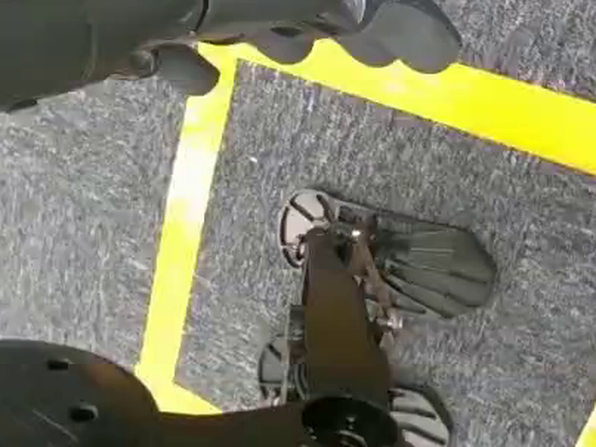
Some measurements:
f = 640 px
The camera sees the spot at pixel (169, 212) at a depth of 74.6 centimeters.
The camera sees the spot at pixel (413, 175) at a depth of 59.0 centimeters.
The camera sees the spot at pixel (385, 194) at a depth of 60.7 centimeters.
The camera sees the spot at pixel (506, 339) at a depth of 58.1 centimeters.
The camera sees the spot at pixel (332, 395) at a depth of 30.9 centimeters.
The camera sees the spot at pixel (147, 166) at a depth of 74.6 centimeters.
